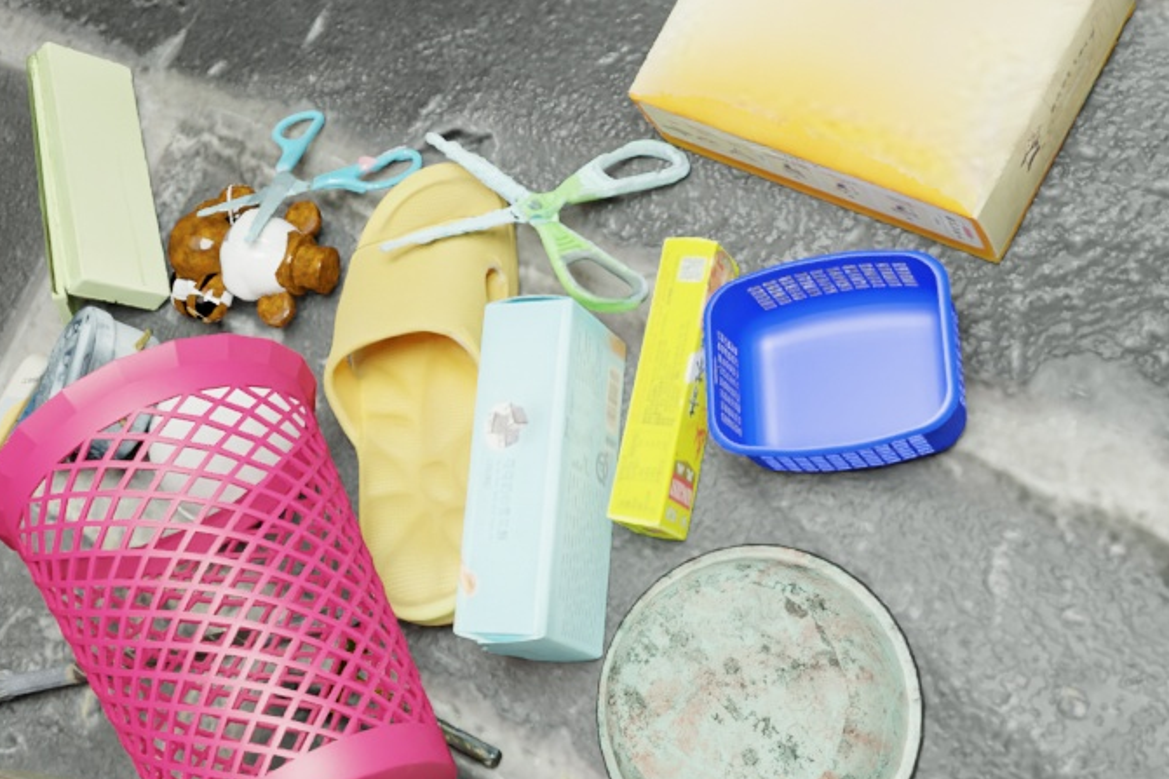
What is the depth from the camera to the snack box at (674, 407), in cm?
80.1
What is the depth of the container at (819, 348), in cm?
75.4
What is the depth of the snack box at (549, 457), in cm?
80.2
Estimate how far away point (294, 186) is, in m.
0.94
